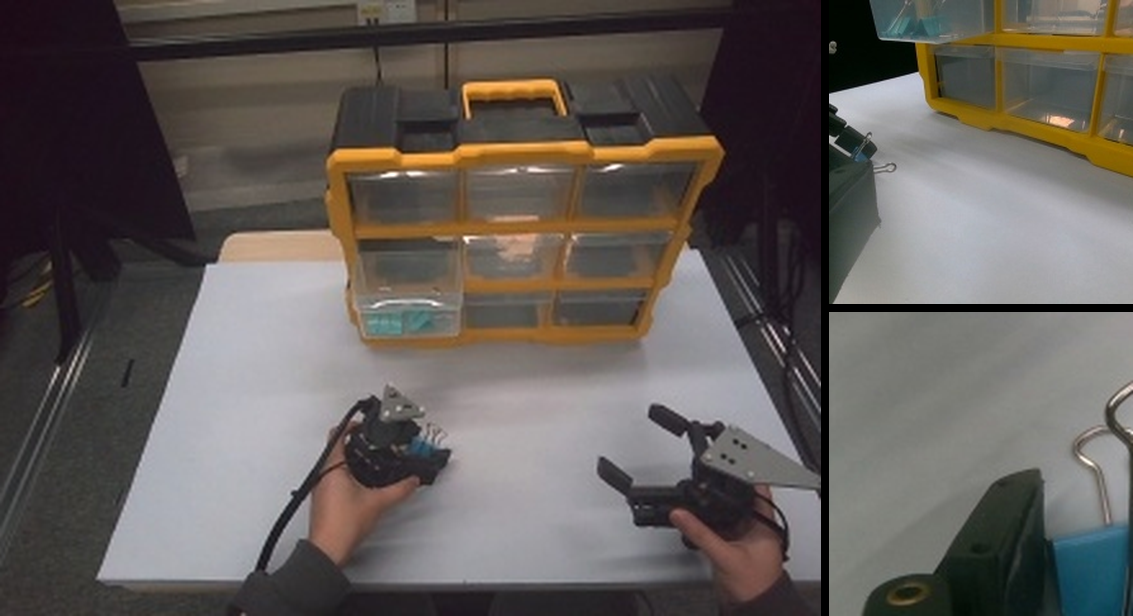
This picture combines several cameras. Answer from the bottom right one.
Camera distance of the spot at (1047, 528)? A rough figure will do. 0.11 m
Find out if the spot at (1107, 459) is farther than 0.2 m from the camera
Answer yes or no. no
Which object has the greater depth, the spot at (870, 446) or the spot at (967, 612)? the spot at (870, 446)
What's the depth of the spot at (841, 317) in this frame? A rough figure will do. 0.15 m
